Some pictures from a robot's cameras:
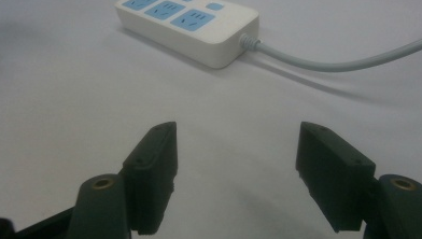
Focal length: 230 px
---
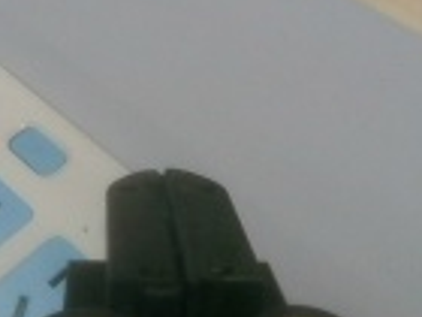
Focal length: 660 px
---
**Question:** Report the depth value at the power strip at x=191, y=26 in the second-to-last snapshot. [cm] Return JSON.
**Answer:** {"value_cm": 22.4}

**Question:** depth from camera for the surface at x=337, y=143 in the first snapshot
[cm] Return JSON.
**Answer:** {"value_cm": 7.9}

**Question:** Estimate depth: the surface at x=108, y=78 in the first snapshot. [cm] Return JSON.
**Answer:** {"value_cm": 23.7}

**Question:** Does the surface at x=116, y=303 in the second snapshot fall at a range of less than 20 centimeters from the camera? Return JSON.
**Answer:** {"value": true}

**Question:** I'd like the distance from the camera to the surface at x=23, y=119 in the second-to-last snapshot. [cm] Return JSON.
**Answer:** {"value_cm": 21.3}

